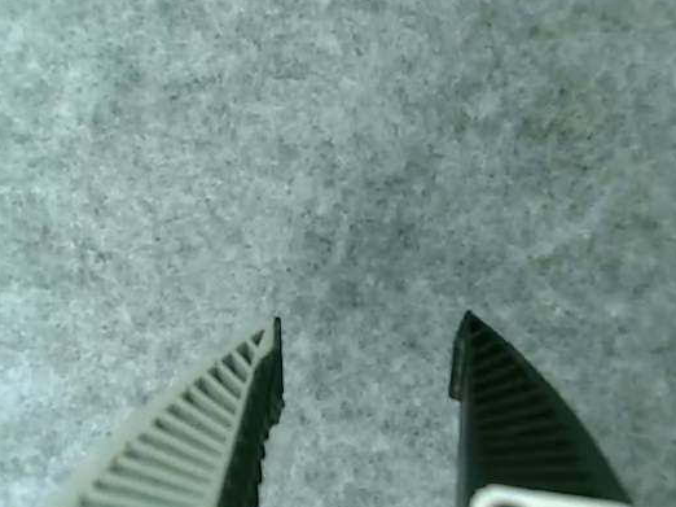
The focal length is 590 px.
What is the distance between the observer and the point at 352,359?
131mm

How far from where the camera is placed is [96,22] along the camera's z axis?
0.118 metres

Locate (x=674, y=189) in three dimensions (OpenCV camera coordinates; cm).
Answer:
(7.1, -1.3, 12.5)

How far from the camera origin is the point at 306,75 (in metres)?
0.121

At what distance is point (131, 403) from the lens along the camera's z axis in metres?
0.133

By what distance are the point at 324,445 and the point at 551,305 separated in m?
0.059

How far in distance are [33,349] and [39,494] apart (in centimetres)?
3.4

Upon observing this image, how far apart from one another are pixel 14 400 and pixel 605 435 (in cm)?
13.3

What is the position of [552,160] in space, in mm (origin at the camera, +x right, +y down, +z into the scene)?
(45, -20, 124)

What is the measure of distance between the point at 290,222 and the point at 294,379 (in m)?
0.035

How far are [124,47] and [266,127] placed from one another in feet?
0.106

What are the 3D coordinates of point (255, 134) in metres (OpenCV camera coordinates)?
(-0.017, -0.025, 0.122)

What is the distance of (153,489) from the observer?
0.260ft

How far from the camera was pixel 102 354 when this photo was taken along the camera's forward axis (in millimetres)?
131

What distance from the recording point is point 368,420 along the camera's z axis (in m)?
0.133

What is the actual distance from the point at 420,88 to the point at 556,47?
0.029 meters

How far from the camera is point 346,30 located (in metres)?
0.119

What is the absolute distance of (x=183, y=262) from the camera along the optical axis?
0.417 ft
